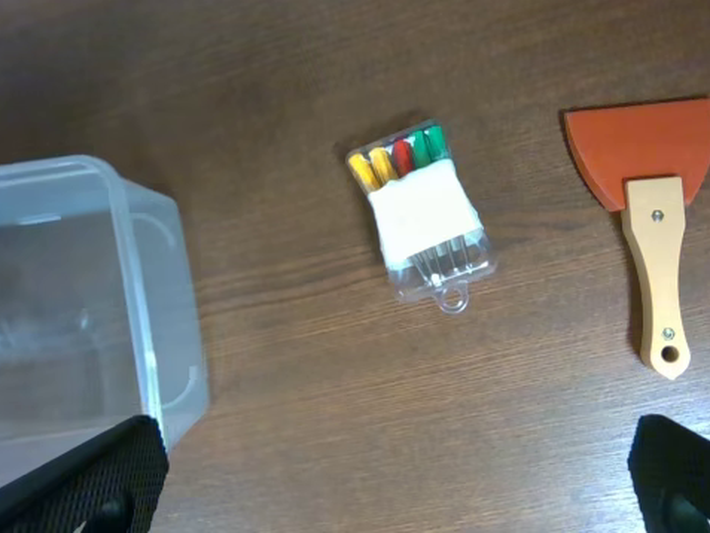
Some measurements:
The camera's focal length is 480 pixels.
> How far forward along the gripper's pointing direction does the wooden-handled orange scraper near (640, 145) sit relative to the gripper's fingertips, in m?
0.254 meters
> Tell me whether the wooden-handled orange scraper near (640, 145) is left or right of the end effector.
right
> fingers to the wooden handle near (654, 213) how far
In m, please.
0.285 meters
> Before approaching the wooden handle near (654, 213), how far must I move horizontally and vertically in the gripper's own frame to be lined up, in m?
0.170 meters right; 0.029 meters down
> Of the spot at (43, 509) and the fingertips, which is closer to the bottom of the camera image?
the spot at (43, 509)
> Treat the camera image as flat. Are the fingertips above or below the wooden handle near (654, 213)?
below
